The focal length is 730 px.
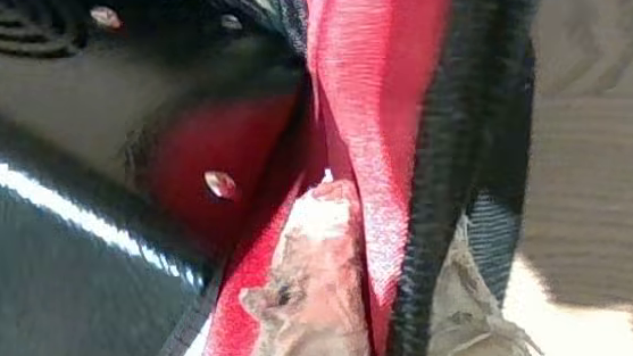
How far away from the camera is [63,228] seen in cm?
13.9

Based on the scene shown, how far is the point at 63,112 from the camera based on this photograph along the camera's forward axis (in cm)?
15.0

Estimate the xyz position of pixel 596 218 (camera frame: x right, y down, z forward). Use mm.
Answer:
(115, 17, 303)

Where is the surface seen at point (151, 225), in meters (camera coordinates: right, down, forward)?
(-0.032, 0.010, 0.143)

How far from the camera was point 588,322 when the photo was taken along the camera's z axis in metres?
0.322

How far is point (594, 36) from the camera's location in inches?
10.86

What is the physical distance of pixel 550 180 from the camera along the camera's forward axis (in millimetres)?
298

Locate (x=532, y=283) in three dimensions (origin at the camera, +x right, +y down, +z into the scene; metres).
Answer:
(0.094, 0.047, 0.318)

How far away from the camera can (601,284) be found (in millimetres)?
315

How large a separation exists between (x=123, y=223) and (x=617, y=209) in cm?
22.7

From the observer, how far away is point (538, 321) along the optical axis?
1.060ft

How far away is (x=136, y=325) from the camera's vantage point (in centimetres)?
14.8

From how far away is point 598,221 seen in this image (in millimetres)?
304
